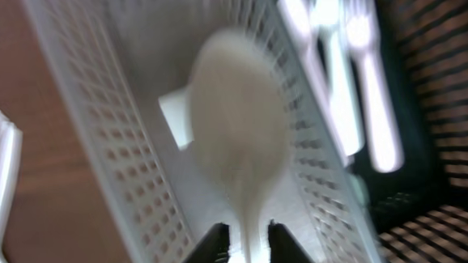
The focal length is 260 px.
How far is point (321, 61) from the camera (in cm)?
23.7
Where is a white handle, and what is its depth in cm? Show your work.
Position in the image: (386, 155)
Endpoints: (365, 53), (390, 171)
Apparent span = √((390 - 365)² + (171 - 53)²) = 121 px
Physical span ≈ 10.9 cm
Depth = focal length · physical span / apparent span = 260 · 10.9 / 121 = 23.4 cm
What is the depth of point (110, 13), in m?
0.228
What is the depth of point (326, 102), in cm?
23.8
